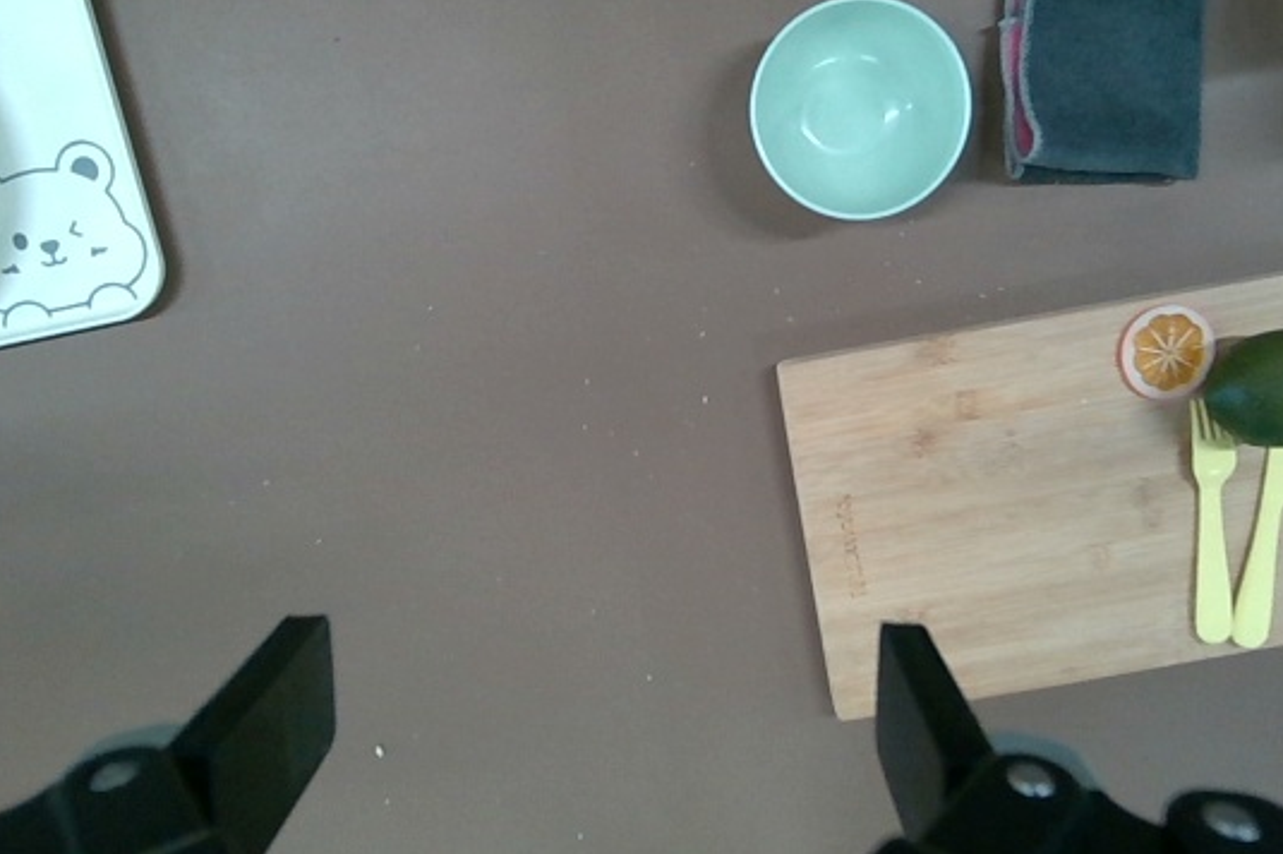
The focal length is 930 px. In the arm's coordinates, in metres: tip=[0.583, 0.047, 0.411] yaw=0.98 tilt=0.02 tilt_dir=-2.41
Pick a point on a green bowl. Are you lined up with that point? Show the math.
Green bowl: pixel (864, 97)
Spot straight below the gripper: (667, 329)
Offset right in the image: about 0.118 m
Offset up in the image: about 0.137 m
Image right, in the arm's axes = (cos(yaw), sin(yaw)) = (cos(0.98), sin(0.98)) = (0.557, 0.830)
Image up, in the arm's axes = (-sin(yaw), cos(yaw)) = (-0.830, 0.557)
Move = offset right * image right + offset up * image up = 0.118 * (0.557, 0.830) + 0.137 * (-0.830, 0.557) = (-0.048, 0.174) m
New position = tip + move = (0.583, 0.047) + (-0.048, 0.174) = (0.535, 0.221) m
Distance to move = sqrt((-0.048)^2 + 0.174^2) = 0.180 m
Lined up (within 0.02 m)? 0.180 >= 0.02, so no
